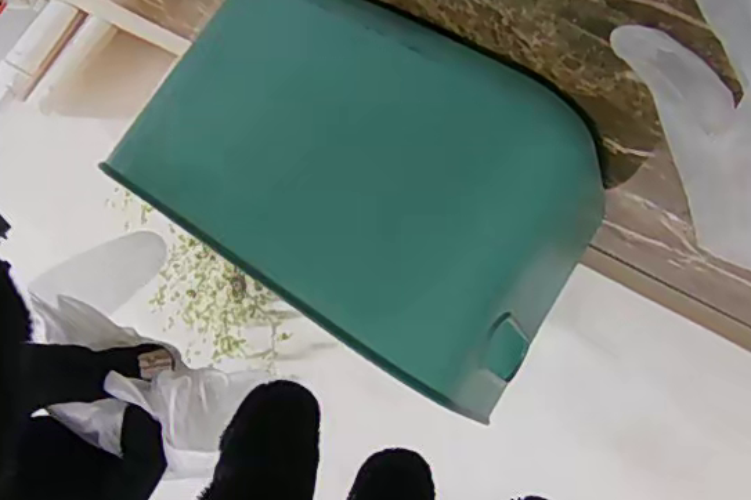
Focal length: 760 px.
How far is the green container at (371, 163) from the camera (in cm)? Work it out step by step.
True span ≈ 14.5 cm
Opposite edges: (289, 301), (464, 44)
Span in pixels = √((464 - 289)² + (301 - 44)²) = 311 px
Distance = focal length × true span / span in pixels = 760 × 14.5 / 311 = 35.4 cm
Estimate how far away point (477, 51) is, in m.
0.35
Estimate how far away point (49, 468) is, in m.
0.34
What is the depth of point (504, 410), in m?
0.64
